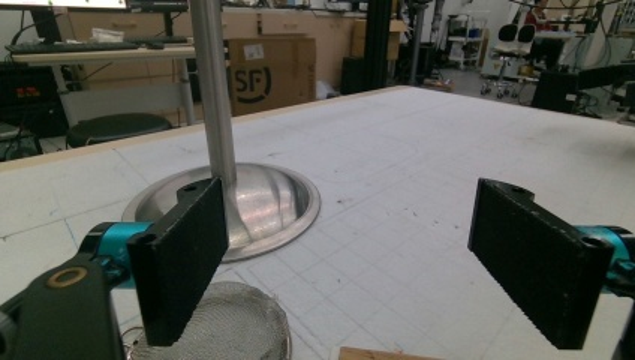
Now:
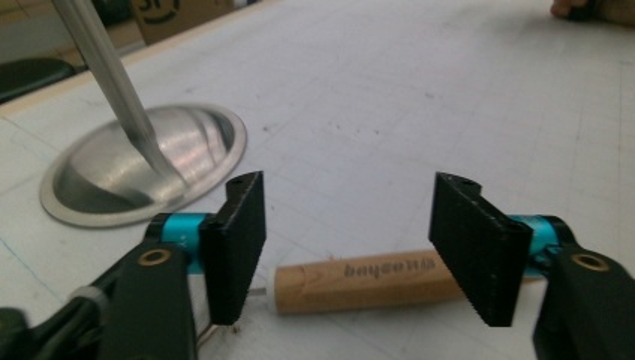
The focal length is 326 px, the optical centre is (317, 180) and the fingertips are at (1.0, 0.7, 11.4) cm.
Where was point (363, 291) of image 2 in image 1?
out of view
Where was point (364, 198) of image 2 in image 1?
[441, 293]
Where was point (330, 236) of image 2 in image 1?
[400, 326]
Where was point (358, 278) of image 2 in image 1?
out of view
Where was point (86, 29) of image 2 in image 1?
[212, 79]
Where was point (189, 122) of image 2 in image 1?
[264, 181]
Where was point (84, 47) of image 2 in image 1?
[206, 95]
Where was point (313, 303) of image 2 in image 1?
out of view
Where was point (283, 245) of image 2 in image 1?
[347, 324]
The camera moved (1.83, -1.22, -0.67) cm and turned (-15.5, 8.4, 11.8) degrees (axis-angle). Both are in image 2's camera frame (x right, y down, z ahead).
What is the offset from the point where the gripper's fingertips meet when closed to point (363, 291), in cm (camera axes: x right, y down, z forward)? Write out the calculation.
Match in image 1: out of view, so can't triangulate
Depth by eye ≈ 14.2 cm
Right of the camera = (x - centre x) × depth / focal length = (363 - 317) × 14.2 / 326 = 2.0 cm
Down from the camera = (y - centre y) × depth / focal length = (291 - 180) × 14.2 / 326 = 4.8 cm
From the fingertips = (right, down, depth) - fingertips = (2.0, 4.8, 14.2) - (1.0, 0.7, 11.4) = (1.0, 4.1, 2.8) cm
Between the fingers? no
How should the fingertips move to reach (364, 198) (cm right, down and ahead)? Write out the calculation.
Match in image 1: (441, 293)
Lens distortion: small
With the camera's turn undone = (441, 293) rotated by (15.5, -8.4, -11.8) degrees = (395, 178)
Disparity in x = 395 - 364 = 31 px
Pixels from centre = 395 - 317 = 78 px
Depth = (focal length × move right - pixels from centre × move ahead) / disparity = (326 × 1.83 - 78 × (-0.67)) / 31 = (596.58 - (-52.26)) / 31 = 648.84 / 31 = 20.9 cm
Right of the camera = (x - centre x) × depth / focal length = (364 - 317) × 20.9 / 326 = 3.0 cm
Down from the camera = (y - centre y) × depth / focal length = (198 - 180) × 20.9 / 326 = 1.2 cm
From the fingertips = (right, down, depth) - fingertips = (3.0, 1.2, 20.9) - (1.0, 0.7, 11.4) = (2.0, 0.5, 9.5) cm
Between the fingers? no
